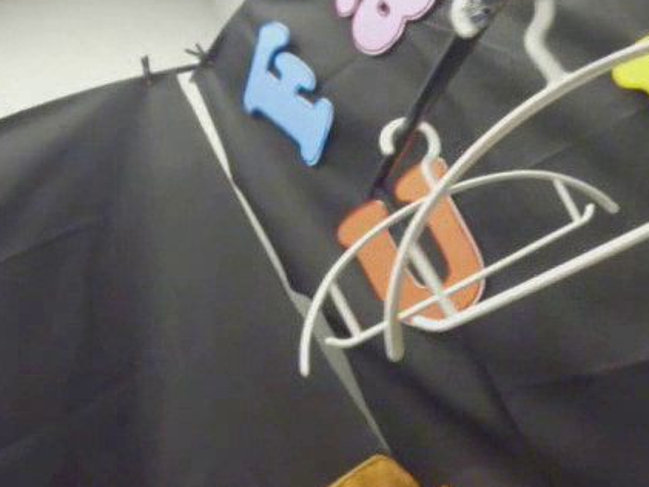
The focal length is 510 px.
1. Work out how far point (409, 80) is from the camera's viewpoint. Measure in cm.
85.0 centimeters
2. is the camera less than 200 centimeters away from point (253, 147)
Yes
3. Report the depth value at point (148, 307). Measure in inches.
40.5 inches
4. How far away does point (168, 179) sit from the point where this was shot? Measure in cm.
116.5 centimeters
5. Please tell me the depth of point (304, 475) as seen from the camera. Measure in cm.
94.8 centimeters
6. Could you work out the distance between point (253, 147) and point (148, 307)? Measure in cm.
49.8 centimeters
